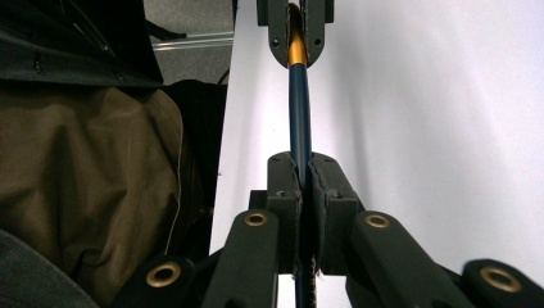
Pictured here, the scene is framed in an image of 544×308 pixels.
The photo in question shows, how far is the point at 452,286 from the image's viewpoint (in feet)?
0.161

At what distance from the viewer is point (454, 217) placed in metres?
0.188

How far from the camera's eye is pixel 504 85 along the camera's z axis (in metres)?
0.230

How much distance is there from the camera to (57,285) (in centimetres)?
22.4

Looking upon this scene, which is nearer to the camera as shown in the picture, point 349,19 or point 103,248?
point 103,248

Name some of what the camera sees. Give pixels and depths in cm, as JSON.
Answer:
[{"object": "blue handle", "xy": [299, 109], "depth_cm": 9.8}]

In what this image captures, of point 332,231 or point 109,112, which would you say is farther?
point 109,112

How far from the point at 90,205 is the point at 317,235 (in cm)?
26.5

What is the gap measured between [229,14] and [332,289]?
4.163 ft

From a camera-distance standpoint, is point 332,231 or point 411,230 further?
point 411,230

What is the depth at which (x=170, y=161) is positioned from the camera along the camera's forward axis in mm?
317

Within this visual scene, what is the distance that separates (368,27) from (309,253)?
0.264 metres

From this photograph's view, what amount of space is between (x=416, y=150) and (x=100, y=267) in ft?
0.977

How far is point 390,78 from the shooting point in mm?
248

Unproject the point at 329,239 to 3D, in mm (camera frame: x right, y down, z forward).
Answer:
(16, 23, 76)

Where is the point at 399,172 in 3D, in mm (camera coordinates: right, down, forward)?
(95, 14, 207)

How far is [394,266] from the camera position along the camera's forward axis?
54 millimetres

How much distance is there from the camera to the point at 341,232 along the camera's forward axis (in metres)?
0.075
